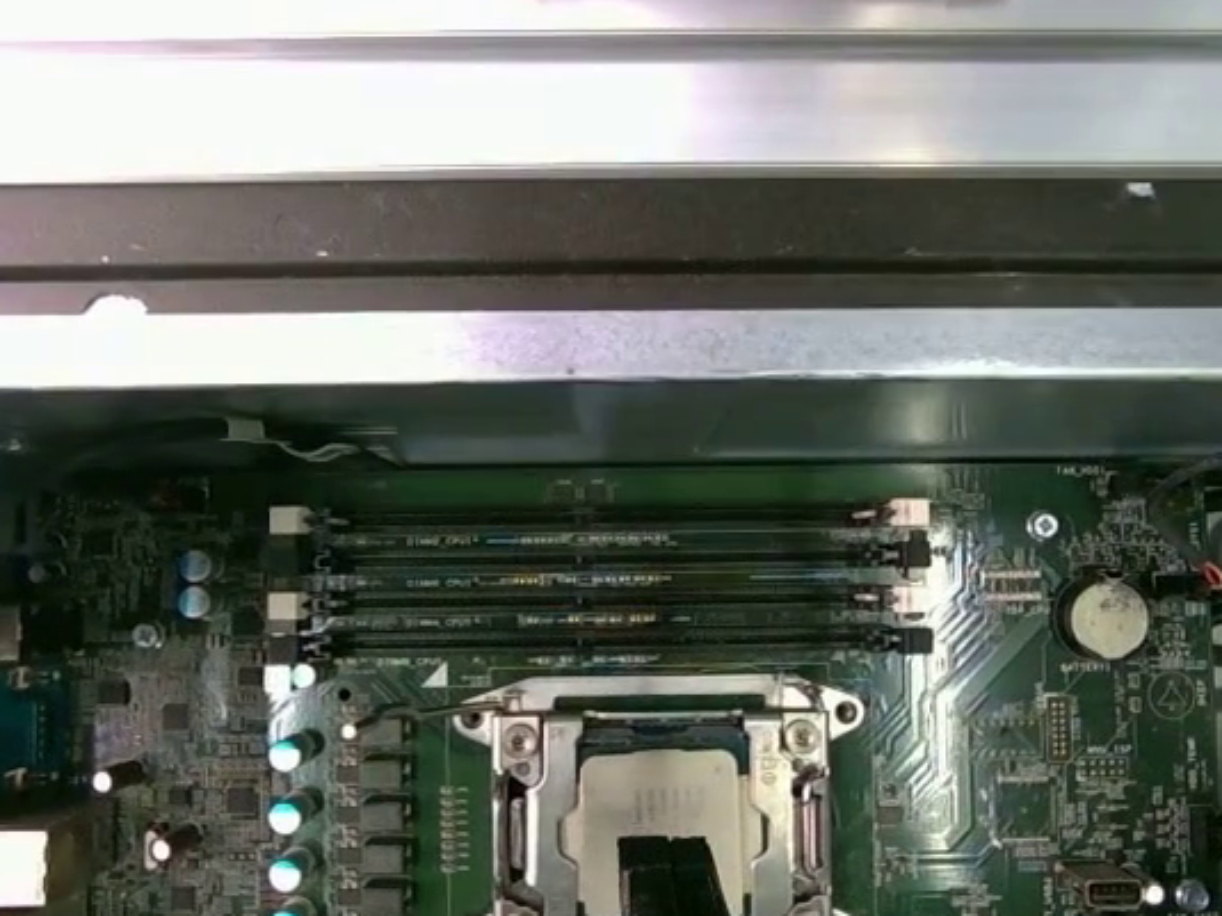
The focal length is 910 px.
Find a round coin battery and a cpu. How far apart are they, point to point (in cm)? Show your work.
Round coin battery: at (1102, 617), depth ≈ 22.5 cm
Cpu: at (652, 807), depth ≈ 21.9 cm
Offset across the image ≈ 12.2 cm
Depth offset = 22.5 - 21.9 = 0.6 cm
Distance = √(offset across the image² + depth offset²) = √(12.2² + 0.6²) = 12.2 cm
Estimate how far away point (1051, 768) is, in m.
0.229
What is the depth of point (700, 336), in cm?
8.2
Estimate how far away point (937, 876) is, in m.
0.228
